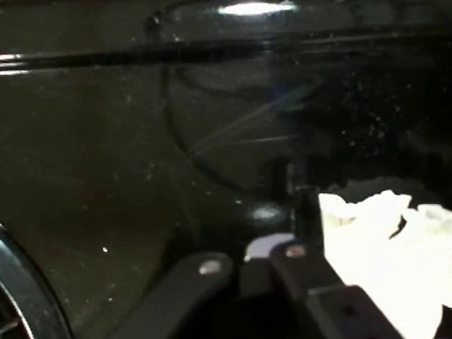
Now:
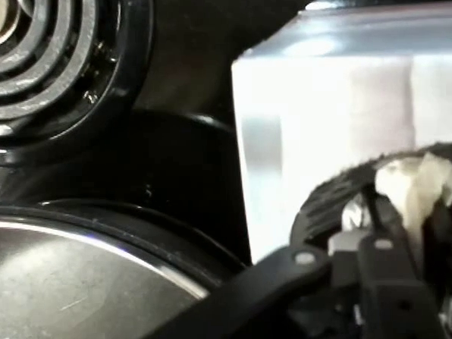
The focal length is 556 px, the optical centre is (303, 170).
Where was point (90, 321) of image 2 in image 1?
out of view
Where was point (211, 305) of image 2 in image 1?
on the gripper
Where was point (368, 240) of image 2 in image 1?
on the gripper
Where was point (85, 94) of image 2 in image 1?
out of view
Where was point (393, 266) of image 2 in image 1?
on the gripper
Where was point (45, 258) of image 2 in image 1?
out of view
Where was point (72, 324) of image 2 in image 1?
out of view
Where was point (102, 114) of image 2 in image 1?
out of view
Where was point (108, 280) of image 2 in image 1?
out of view
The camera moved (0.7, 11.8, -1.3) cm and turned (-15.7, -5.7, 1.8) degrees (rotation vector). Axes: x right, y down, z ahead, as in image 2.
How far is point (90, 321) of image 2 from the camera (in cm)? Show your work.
Match in image 1: out of view, so can't triangulate
Depth ≈ 32.5 cm
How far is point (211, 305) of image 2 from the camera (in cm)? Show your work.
Match in image 1: it moves with the camera, so can't triangulate
Depth ≈ 10.5 cm
